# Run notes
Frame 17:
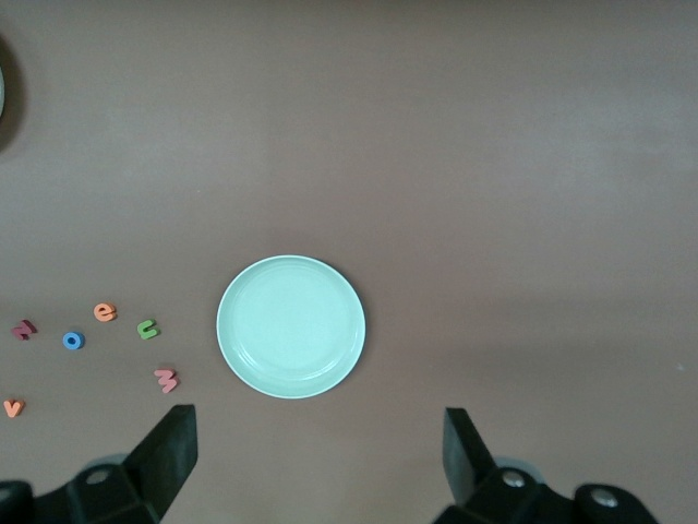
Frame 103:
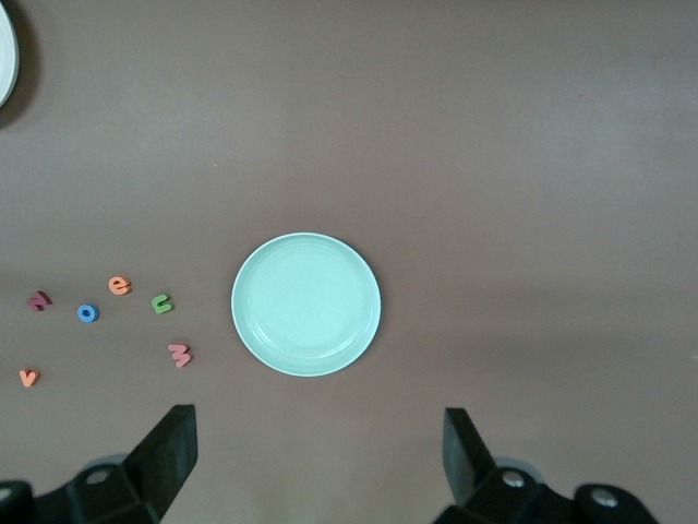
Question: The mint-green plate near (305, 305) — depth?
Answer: 22.9 inches

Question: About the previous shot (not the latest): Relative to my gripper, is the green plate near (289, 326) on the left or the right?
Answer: left

